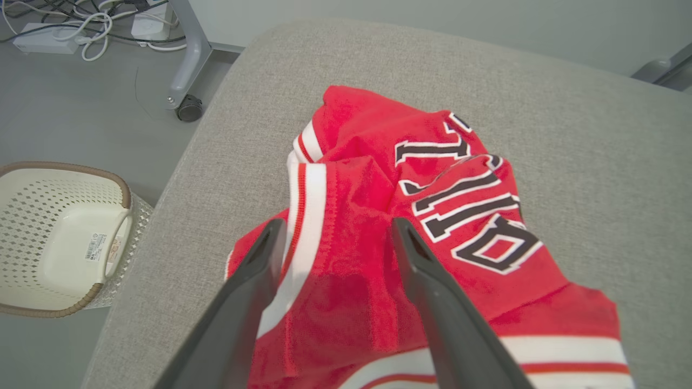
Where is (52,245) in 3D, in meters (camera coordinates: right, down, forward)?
(-0.600, 0.077, 0.512)

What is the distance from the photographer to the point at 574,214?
18.1cm

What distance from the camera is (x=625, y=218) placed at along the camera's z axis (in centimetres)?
18.1

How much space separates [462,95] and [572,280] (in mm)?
161

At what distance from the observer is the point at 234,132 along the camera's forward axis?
0.223 meters

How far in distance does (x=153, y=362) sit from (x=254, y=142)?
168mm

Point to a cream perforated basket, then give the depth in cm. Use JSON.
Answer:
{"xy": [65, 237], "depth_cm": 52.8}

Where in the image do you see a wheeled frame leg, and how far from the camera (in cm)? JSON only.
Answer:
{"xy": [188, 65], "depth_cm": 62.5}

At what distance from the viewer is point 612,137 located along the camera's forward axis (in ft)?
0.686

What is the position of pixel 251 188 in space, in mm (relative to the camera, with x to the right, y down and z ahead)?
(-71, -14, 199)

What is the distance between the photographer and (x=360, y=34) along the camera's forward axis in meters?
0.266

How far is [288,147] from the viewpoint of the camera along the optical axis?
0.209 m

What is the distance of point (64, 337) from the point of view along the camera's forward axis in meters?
0.467

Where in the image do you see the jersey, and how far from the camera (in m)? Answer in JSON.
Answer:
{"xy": [367, 178], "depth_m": 0.126}

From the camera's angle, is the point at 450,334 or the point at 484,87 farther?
the point at 484,87

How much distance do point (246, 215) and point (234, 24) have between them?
584mm

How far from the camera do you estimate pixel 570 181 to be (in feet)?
0.628

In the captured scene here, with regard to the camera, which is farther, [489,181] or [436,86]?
[436,86]

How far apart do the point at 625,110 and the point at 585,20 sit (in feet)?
1.088

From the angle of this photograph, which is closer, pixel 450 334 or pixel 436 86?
pixel 450 334
